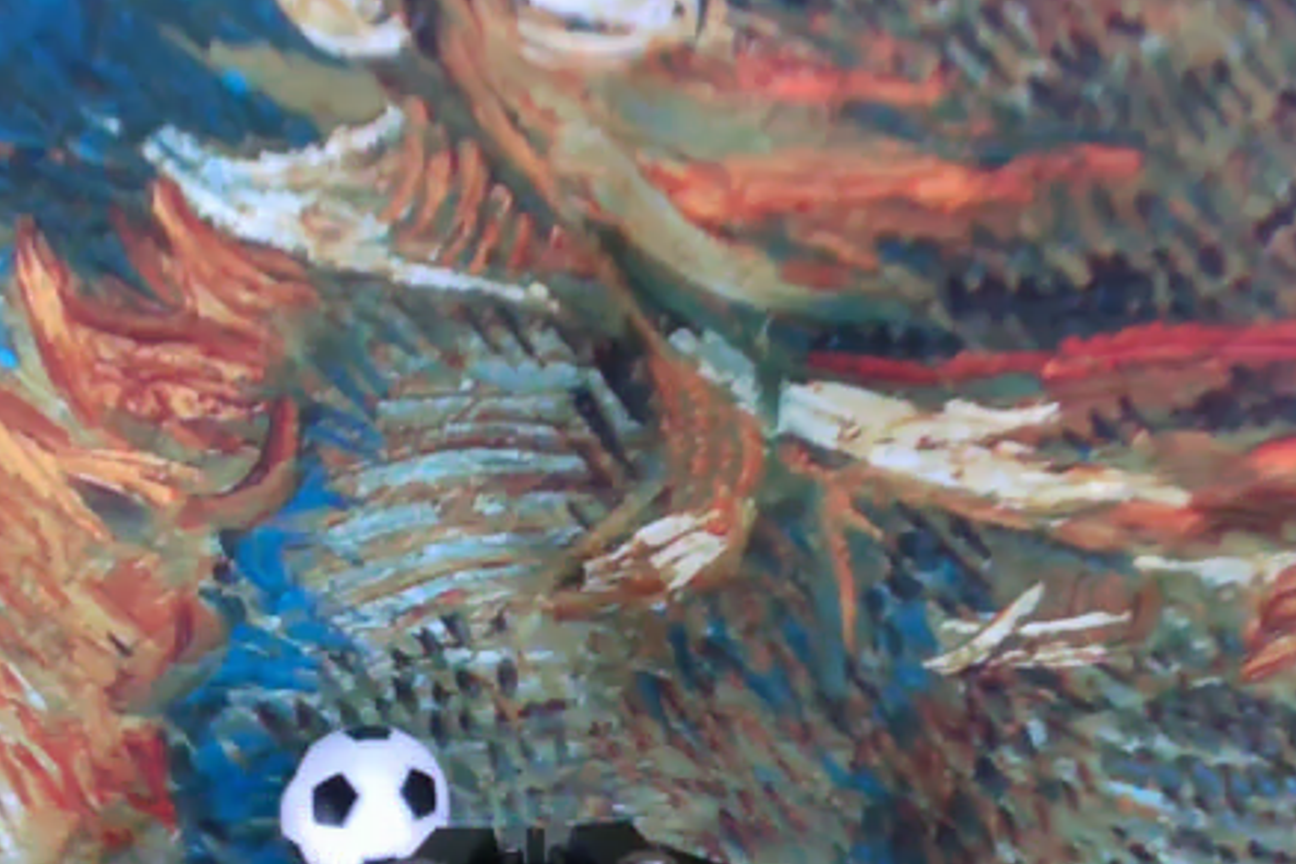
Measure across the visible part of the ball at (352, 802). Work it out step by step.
Actual size ≈ 3.6 cm
Edges: (284, 837), (435, 761)
Apparent size = √((435 - 284)² + (837 - 761)²) = 169 px
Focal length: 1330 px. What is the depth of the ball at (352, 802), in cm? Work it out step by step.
Distance from the camera = focal length × actual size / apparent size = 1330 × 3.6 / 169 = 28.3 cm
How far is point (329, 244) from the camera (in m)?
0.289
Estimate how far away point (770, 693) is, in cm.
30.9
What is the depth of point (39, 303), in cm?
28.4
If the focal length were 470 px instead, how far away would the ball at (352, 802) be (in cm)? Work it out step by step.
Distance from the camera = focal length × actual size / apparent size = 470 × 3.6 / 169 = 10.0 cm
